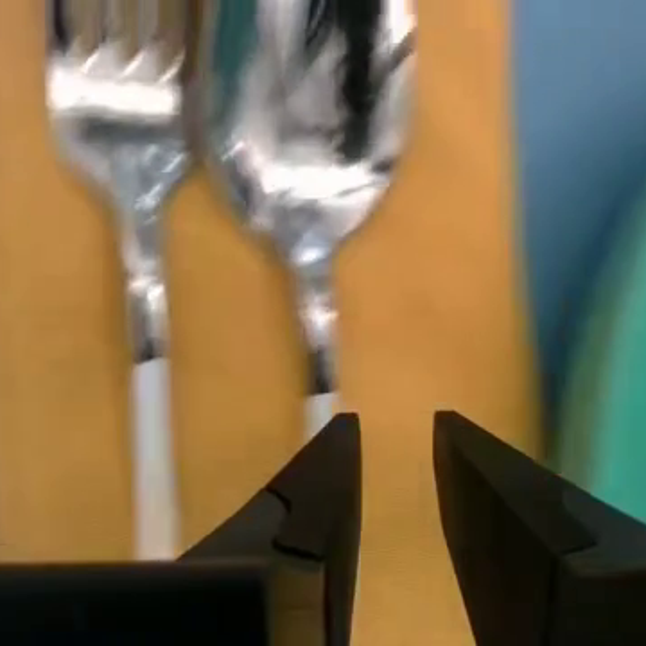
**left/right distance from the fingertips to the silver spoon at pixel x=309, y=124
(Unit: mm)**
15 millimetres left

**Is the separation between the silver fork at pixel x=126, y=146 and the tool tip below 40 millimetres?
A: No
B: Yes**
A: No

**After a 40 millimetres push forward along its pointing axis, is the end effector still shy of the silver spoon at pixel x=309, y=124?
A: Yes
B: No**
B: No

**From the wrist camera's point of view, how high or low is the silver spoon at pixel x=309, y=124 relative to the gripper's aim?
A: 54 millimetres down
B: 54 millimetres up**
B: 54 millimetres up

